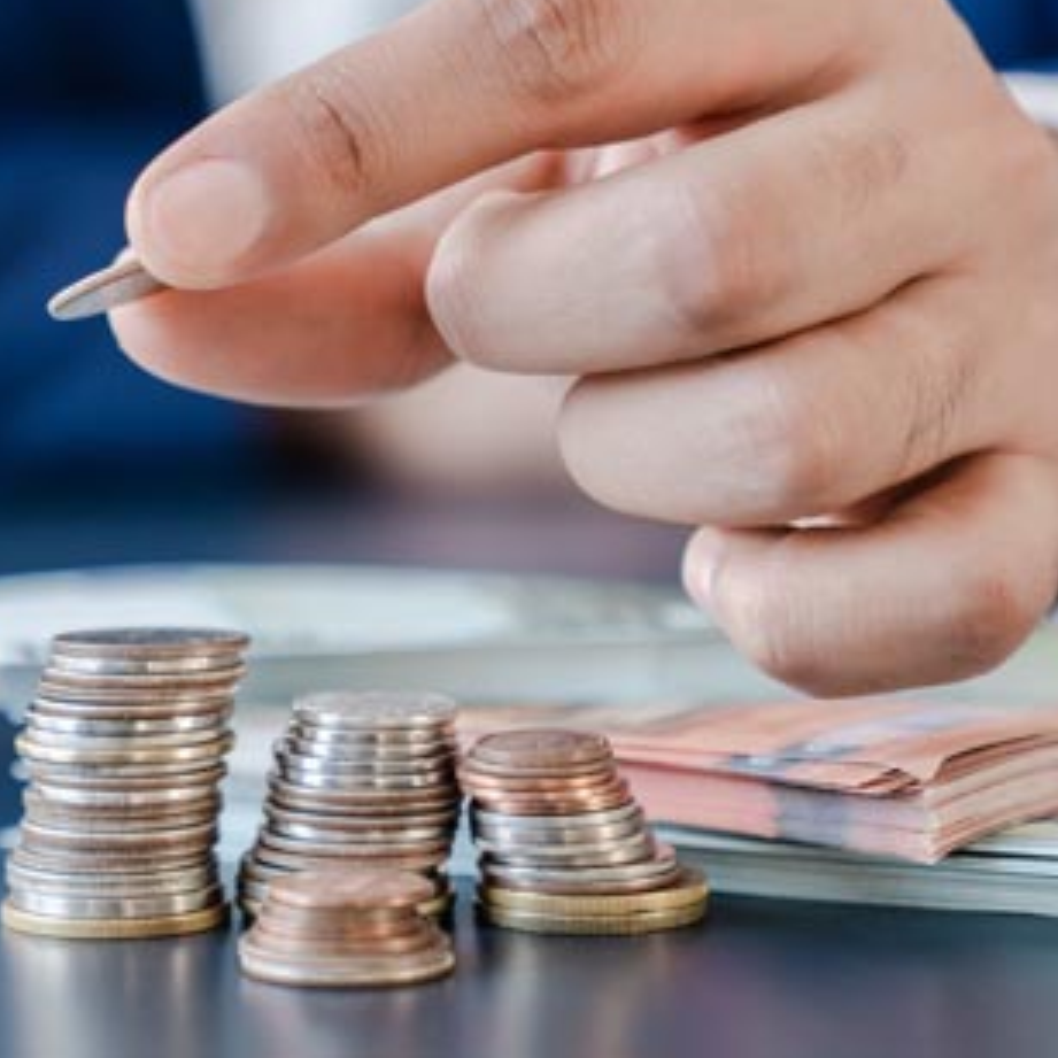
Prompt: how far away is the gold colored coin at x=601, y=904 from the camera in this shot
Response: The gold colored coin at x=601, y=904 sits about 455 mm away.

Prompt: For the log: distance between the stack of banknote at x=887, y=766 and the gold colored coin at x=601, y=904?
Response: approx 39 mm

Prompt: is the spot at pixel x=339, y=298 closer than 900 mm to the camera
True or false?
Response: True

